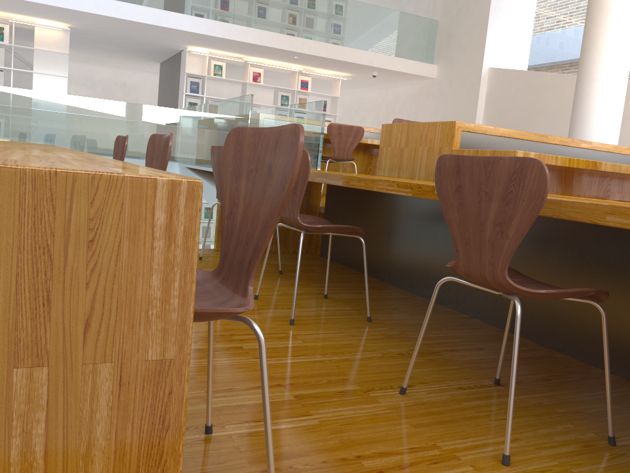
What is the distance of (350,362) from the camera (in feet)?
6.26

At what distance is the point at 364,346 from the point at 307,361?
0.30 meters

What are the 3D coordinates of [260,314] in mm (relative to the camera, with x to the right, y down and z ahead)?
(-228, 323, 2404)

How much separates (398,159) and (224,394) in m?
2.47

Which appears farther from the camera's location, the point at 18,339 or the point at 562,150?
the point at 562,150

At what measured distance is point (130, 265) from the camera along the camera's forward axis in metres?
0.46

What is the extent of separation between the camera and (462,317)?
2698 mm

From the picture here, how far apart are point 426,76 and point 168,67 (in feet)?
15.2

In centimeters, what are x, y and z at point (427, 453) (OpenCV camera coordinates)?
(26, 50, 134)

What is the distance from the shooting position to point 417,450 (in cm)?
134

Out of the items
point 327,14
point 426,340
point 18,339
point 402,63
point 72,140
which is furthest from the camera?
point 402,63

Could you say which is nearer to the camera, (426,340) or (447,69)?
(426,340)

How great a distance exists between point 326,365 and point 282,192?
1.06m

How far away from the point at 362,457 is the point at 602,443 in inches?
25.8

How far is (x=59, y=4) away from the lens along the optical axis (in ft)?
24.2

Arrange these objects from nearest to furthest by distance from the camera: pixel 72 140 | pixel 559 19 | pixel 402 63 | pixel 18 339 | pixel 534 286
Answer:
pixel 18 339, pixel 534 286, pixel 72 140, pixel 559 19, pixel 402 63

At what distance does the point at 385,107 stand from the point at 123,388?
458 inches

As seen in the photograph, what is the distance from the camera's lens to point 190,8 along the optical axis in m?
8.19

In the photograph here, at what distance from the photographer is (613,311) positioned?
6.79 ft

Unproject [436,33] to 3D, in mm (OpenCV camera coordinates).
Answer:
(2101, -3503, 10054)

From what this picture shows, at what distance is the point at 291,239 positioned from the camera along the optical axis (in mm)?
4164

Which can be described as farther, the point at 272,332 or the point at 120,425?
the point at 272,332

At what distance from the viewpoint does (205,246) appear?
10.0 m
